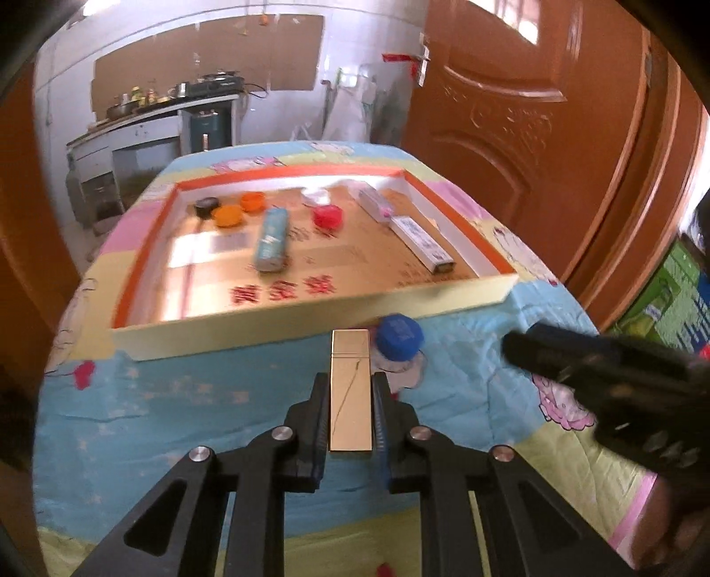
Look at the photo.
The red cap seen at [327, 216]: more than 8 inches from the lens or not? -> yes
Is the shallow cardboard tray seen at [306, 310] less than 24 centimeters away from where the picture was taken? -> yes
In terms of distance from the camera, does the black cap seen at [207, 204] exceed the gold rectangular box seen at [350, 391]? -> yes
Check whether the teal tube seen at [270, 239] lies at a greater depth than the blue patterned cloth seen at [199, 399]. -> yes
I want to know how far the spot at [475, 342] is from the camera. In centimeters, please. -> roughly 18.3 centimeters
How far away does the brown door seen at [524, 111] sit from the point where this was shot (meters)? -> roughly 0.427 meters
